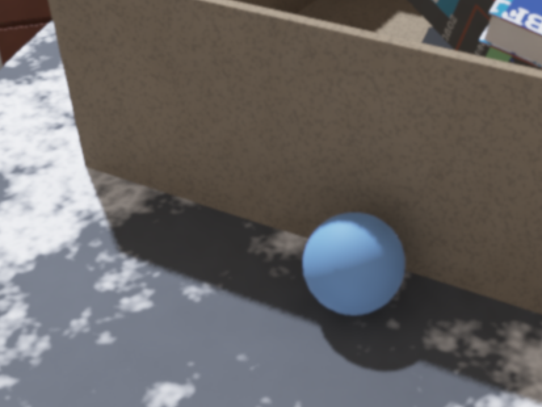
How far away does point (423, 13) sit from the point where this was shot?
(A) 55.4 cm
(B) 34.2 cm
Answer: (A) 55.4 cm
How far off is point (316, 191) from whoever took this picture?
(A) 77.8 cm
(B) 44.5 cm
(C) 135.9 cm
Answer: (B) 44.5 cm
What's the depth of point (446, 345) in this frame?
(A) 39.8 cm
(B) 61.3 cm
(C) 94.4 cm
Answer: (A) 39.8 cm
distance from camera to point (474, 152)?
(A) 133.2 cm
(B) 71.4 cm
(C) 38.3 cm
Answer: (C) 38.3 cm
Estimate how far from the lens the ball at pixel (353, 263) is.
(A) 39.0 cm
(B) 161.4 cm
(C) 19.1 cm
(D) 79.3 cm
Answer: (A) 39.0 cm
How far into the scene is point (415, 223), counting from the camera?
(A) 77.8 cm
(B) 143.3 cm
(C) 264.0 cm
(D) 42.2 cm
Answer: (D) 42.2 cm
Which is closer to the camera if you compare point (217, 179) and point (511, 92)?
(A) point (217, 179)
(B) point (511, 92)
Answer: (B) point (511, 92)
